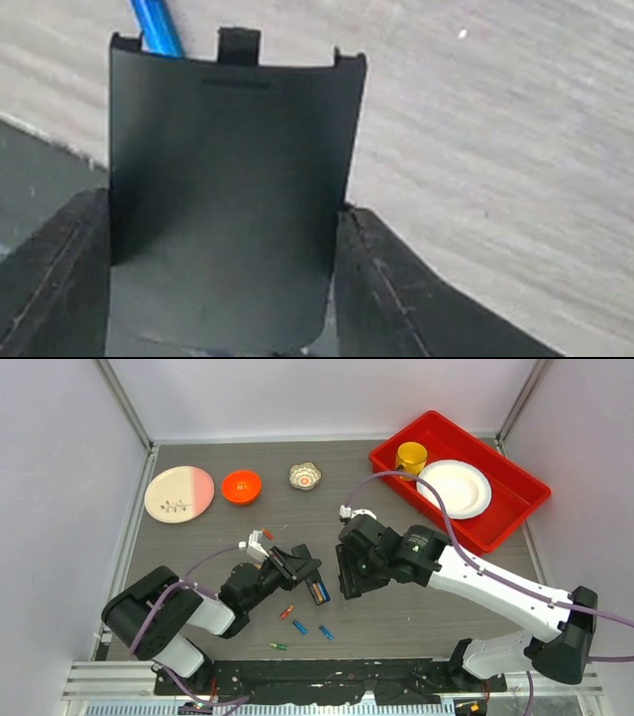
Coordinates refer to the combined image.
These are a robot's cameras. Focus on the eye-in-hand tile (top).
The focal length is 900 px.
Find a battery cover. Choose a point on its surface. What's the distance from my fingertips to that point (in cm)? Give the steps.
Where the fingertips would meet: pixel (222, 215), depth ≈ 14.9 cm
Battery cover: pixel (223, 177), depth ≈ 13.7 cm
Ahead = object depth − fingertip depth = 13.7 − 14.9 = -1.2 cm
Right of the fingertips ≈ 0.0 cm
Down from the fingertips ≈ -0.7 cm
Straight-line distance = √(ahead² + right² + down²) = √((-1.2)² + 0.0² + (-0.7)²) = 1.4 cm
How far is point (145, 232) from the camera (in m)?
0.143
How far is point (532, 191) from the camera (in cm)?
31.6
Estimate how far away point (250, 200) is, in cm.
13.9
